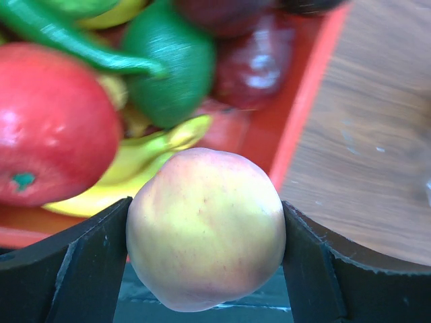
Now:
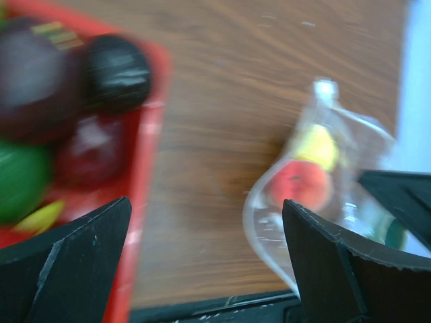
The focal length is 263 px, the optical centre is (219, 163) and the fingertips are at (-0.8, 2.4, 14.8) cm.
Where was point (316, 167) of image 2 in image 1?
out of view
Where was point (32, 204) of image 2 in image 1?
[194, 109]
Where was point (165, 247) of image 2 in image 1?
[283, 188]
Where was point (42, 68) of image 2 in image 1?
out of view
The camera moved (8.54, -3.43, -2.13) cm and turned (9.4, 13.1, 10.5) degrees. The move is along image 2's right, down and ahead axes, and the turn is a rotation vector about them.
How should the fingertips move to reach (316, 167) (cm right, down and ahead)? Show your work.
Match in image 1: out of view, so can't triangulate
Estimated depth ≈ 36.5 cm
Right of the camera = (x − centre x) × depth / focal length = (316 − 219) × 36.5 / 263 = 13.5 cm
Down from the camera = (y − centre y) × depth / focal length = (167 − 163) × 36.5 / 263 = 0.6 cm
From the fingertips = (right, down, depth) − fingertips = (13.5, 0.6, 36.5) − (-0.8, 2.4, 14.8) = (14.3, -1.8, 21.7) cm
Between the fingers? no
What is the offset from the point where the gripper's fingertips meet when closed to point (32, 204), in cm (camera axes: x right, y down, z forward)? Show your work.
Match in image 1: (194, 109)
Lens distortion: small
With the camera's turn undone = (194, 109) rotated by (-9.4, -13.1, -10.5) degrees = (126, 162)
Shift in x = 126 − 32 = 94 px
Pixels from centre = 126 − 219 = -93 px
Depth = (focal length × move right − pixels from centre × move ahead) / shift = (263 × 8.54 − (-93) × (-2.13)) / 94 = (2246.02 − 198.09) / 94 = 2047.93 / 94 = 21.8 cm
Right of the camera ≈ -15.7 cm
Down from the camera ≈ 3.4 cm
From the fingertips = (right, down, depth) − fingertips = (-15.7, 3.4, 21.8) − (-0.8, 2.4, 14.8) = (-14.9, 1.0, 7.0) cm
Between the fingers? no
